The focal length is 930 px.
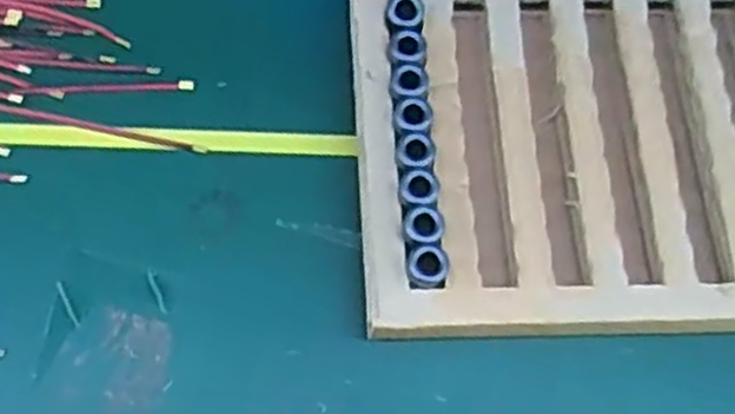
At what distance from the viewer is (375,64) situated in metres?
0.432

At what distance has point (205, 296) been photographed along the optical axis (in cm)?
41.2

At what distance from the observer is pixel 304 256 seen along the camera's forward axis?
422mm

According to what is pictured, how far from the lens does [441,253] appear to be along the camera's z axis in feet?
1.285

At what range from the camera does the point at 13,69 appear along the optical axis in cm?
44.2

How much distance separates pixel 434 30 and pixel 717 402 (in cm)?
20.9

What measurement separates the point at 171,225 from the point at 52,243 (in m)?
0.053

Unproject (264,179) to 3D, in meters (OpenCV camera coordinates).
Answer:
(-0.048, -0.013, 0.432)

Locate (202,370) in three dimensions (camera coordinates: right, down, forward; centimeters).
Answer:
(-7.1, 7.0, 39.9)

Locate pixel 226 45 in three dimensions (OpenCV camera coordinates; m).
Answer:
(-0.070, -0.080, 0.459)

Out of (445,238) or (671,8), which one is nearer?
(445,238)

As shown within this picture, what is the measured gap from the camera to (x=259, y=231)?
0.425 m

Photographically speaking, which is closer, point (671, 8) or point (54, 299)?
point (54, 299)

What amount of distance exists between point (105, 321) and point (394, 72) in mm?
170

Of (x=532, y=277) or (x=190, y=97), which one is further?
(x=190, y=97)

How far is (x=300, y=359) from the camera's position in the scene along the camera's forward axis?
0.404 meters

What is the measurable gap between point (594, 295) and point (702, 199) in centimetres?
8.0

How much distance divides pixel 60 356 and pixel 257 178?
0.117 metres

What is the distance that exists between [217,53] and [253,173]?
0.067 meters

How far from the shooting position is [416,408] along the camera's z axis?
1.309 feet

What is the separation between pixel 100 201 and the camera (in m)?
0.421
